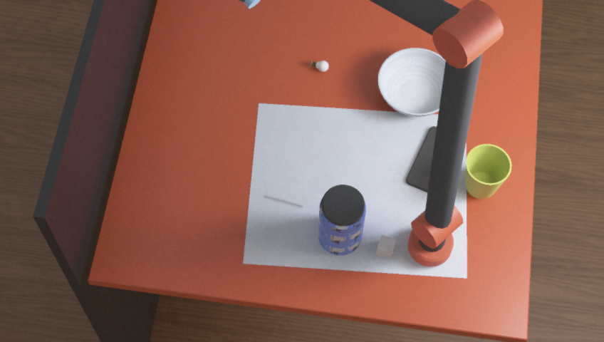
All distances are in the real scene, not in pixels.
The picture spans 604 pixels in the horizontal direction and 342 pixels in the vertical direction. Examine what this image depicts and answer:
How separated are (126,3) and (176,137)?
287 millimetres

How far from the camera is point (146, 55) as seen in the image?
2.232 m

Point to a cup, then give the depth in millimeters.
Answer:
[486, 170], 2101 millimeters

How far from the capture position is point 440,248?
78.43 inches

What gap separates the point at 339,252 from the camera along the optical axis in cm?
201.0

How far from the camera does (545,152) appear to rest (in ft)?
10.217

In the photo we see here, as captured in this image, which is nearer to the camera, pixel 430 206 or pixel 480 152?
pixel 430 206

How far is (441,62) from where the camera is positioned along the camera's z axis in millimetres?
2177

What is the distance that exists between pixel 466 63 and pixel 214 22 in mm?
969

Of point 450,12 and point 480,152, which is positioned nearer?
point 450,12

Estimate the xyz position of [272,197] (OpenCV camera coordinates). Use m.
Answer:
(-0.059, 0.052, 2.079)

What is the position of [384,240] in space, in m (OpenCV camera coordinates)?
(0.160, 0.134, 2.011)

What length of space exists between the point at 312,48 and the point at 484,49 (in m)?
0.857

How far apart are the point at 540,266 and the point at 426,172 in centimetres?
98.7

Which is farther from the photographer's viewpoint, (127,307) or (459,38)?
(127,307)

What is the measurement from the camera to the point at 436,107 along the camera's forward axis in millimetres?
2158

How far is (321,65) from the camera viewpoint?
219.9 centimetres

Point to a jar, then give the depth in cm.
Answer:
(341, 219), 189.6 cm

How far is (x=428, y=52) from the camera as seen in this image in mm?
2181
